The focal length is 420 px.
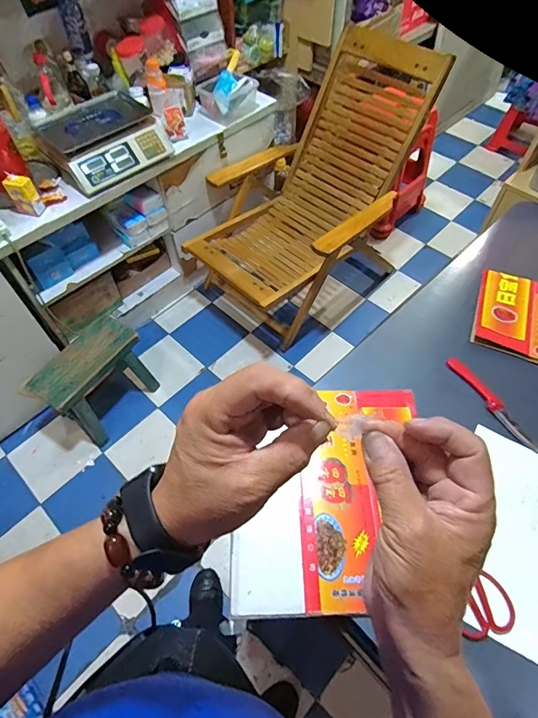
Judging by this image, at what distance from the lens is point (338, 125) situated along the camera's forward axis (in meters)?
1.81

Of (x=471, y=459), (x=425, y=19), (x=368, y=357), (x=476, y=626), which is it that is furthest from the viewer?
(x=425, y=19)

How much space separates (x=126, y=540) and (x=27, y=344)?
4.217 feet

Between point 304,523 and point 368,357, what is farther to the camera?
point 368,357

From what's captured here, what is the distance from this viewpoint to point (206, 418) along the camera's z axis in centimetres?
22.4

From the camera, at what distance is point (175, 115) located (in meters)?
1.41

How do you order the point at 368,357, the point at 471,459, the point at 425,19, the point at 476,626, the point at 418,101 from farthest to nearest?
1. the point at 425,19
2. the point at 418,101
3. the point at 368,357
4. the point at 476,626
5. the point at 471,459

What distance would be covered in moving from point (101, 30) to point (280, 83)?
2.311 feet

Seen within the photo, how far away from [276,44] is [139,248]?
3.264 feet

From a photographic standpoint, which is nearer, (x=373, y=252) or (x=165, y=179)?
(x=165, y=179)

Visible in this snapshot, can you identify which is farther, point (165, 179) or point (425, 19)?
point (425, 19)

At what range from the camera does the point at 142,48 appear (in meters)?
1.43

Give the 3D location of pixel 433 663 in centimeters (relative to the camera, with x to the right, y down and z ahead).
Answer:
(8.5, 15.7, 21.5)

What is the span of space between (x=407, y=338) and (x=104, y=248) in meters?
1.14

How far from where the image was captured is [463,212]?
220.4cm

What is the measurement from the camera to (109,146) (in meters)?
1.27

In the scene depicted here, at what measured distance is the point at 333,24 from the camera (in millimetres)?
1575

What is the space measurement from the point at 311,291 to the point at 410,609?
139.4 cm

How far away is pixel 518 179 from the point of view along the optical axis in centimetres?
142.1

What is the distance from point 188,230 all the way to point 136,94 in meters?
0.48

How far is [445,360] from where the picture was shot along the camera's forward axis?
0.77m

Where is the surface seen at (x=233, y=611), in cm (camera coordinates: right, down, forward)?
(-4.7, 33.4, 55.0)

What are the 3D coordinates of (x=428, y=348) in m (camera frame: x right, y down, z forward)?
(0.301, -0.020, 0.785)
